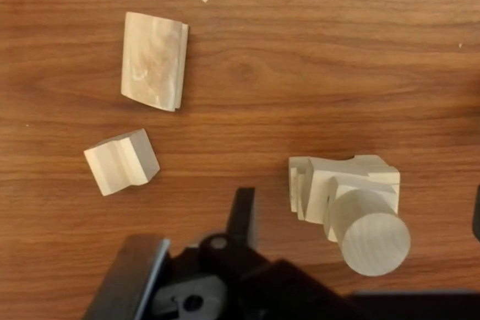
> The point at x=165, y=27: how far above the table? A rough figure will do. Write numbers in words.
Thirty-one millimetres.
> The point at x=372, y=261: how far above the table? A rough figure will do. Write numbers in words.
One hundred twenty-two millimetres.
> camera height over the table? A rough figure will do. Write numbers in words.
Two hundred seventy-one millimetres.
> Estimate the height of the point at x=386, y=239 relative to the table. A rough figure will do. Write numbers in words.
One hundred twenty-one millimetres.
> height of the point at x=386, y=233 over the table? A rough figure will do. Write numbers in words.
One hundred twenty-one millimetres.
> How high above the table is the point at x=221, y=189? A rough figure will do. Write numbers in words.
Zero millimetres.
